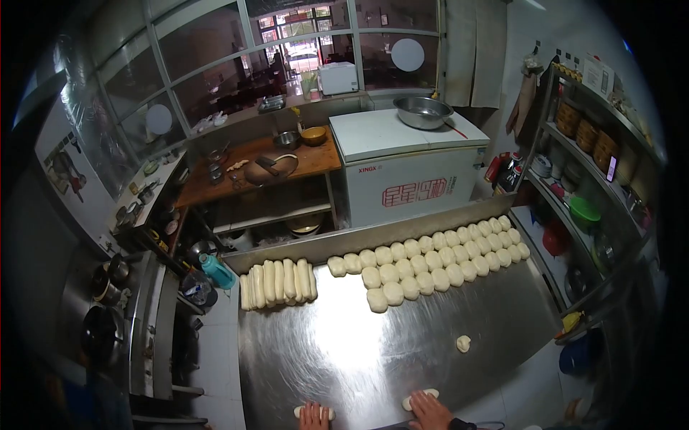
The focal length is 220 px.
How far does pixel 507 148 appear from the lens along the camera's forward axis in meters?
1.87

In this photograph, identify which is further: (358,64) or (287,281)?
(358,64)

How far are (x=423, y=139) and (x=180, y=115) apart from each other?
1858 millimetres

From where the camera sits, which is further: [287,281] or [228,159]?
[228,159]

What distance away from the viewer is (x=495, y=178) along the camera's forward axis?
73.35 inches

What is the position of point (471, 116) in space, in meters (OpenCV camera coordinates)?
(1.469, -1.141, 1.888)

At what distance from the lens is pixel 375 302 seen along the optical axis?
62.9cm

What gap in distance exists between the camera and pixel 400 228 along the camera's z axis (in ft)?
2.42

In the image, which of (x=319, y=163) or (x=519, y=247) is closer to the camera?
(x=519, y=247)

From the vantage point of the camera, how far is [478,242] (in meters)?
0.74

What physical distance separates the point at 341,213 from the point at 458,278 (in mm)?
1347

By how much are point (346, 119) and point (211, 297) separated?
5.601ft

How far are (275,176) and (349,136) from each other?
19.88 inches

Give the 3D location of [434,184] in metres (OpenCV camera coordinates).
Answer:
(0.712, -0.263, 1.493)

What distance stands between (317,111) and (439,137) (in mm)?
899

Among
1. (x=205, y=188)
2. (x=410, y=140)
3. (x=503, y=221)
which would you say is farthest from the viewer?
(x=205, y=188)

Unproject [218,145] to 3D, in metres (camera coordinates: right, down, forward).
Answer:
(-0.958, -0.603, 1.518)

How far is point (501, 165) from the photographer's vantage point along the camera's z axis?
1.90 m

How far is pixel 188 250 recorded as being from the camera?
5.471ft

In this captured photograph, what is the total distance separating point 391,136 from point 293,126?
2.429ft

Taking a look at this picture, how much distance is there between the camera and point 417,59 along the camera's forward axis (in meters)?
1.33

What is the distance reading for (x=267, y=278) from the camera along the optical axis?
67.4cm

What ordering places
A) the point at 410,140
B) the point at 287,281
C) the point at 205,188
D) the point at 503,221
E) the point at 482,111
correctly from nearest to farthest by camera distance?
the point at 287,281
the point at 503,221
the point at 410,140
the point at 205,188
the point at 482,111
